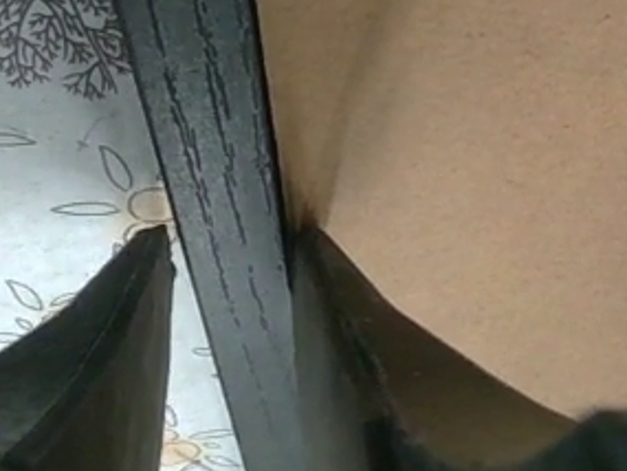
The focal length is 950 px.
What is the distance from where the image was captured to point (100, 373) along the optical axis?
89 millimetres

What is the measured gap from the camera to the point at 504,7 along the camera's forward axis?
0.407 feet

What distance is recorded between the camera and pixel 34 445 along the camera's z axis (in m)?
0.07

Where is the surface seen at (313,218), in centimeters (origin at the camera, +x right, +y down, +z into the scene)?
(0.0, -0.3, 15.3)

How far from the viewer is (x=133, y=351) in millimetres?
104

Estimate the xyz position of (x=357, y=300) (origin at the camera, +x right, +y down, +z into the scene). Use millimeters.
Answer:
(5, 7, 113)

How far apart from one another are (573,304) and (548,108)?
0.186ft

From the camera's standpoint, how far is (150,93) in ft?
0.40

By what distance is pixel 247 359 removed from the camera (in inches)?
6.94

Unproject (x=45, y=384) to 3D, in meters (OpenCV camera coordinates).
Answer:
(-0.024, 0.013, 0.086)

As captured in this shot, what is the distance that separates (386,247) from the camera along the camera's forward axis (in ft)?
0.54

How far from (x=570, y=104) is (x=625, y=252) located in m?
0.04

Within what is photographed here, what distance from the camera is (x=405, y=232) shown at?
0.16m

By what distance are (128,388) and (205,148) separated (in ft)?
0.13

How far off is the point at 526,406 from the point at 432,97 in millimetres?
62

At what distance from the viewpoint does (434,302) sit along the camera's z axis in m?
0.18

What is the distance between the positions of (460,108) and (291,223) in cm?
3.2

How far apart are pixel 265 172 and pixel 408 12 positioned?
0.100 ft
